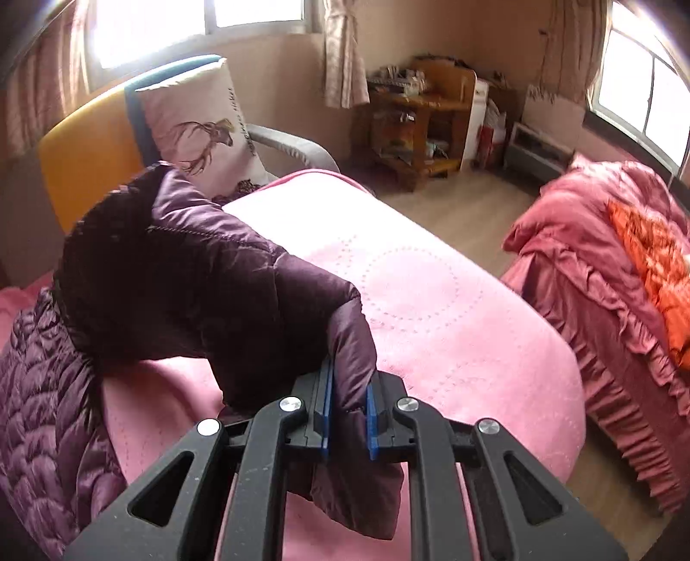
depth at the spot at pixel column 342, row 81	102.1 cm
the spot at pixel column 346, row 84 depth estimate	102.1 cm
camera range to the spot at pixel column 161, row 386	15.0 cm
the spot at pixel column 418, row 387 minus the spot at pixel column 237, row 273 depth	5.0 cm
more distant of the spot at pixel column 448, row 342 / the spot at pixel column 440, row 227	The spot at pixel column 440, row 227
